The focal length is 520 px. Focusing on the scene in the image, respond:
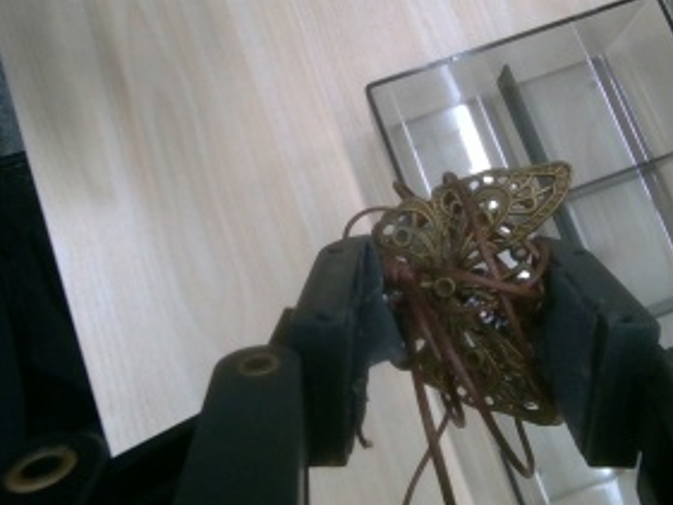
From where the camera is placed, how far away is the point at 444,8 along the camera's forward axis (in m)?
0.241

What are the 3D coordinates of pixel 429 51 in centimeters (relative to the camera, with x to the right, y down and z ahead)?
(4.4, -9.5, 23.9)

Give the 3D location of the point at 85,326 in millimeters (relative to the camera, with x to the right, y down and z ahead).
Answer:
(-109, 32, 244)

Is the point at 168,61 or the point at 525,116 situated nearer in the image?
the point at 525,116

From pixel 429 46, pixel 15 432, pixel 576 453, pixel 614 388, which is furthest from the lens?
pixel 15 432

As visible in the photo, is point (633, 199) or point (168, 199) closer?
point (633, 199)

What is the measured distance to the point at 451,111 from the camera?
9.15 inches

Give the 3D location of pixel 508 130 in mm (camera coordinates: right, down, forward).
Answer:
(79, -56, 228)

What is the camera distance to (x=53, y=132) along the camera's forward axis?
0.843 ft

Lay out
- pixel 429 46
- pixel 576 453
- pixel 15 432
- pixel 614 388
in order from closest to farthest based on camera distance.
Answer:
pixel 614 388 < pixel 576 453 < pixel 429 46 < pixel 15 432

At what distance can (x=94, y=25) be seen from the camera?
261 millimetres

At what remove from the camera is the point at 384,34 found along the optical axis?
24.3cm

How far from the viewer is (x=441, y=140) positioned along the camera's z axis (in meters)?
0.232

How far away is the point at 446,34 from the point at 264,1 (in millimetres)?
89

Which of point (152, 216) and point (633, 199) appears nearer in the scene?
point (633, 199)

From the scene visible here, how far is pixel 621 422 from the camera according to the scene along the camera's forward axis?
0.211 ft

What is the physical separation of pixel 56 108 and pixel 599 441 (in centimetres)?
26.9

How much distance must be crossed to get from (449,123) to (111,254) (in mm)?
163

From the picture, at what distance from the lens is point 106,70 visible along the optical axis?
0.845ft

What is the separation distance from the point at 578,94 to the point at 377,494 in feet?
0.653

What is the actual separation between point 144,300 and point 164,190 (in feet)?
0.164

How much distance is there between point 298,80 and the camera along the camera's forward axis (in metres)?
0.245

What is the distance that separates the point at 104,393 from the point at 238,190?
0.105 m
